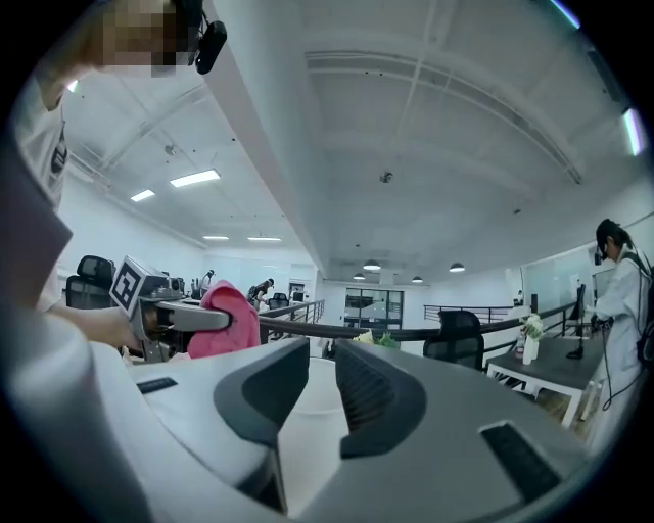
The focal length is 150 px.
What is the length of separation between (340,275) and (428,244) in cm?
367.7

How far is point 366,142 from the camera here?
6.738 ft

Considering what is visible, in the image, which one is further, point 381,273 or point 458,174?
point 381,273

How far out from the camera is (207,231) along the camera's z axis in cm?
506.2

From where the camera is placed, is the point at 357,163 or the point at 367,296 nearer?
the point at 357,163

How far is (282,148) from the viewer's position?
1.06 metres

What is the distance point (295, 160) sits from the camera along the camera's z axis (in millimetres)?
1408

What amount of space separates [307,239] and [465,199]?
3.77 meters

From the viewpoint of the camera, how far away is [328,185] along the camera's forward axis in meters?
3.12

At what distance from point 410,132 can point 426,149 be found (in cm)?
45.6

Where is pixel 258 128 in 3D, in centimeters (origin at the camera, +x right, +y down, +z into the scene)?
(-42.5, -82.1, 73.2)

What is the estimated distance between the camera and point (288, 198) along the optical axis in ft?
4.97

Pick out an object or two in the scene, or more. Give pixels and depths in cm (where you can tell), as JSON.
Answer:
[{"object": "cloth", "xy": [244, 332], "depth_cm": 19.8}, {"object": "white shade", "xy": [312, 403]}]

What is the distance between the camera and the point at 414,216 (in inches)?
148.87

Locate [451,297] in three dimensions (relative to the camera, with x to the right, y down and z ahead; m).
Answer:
(4.866, 1.433, 5.054)

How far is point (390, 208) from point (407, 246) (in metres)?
2.52

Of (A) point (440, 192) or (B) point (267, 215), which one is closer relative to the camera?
(A) point (440, 192)

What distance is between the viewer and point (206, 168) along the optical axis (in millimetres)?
2526
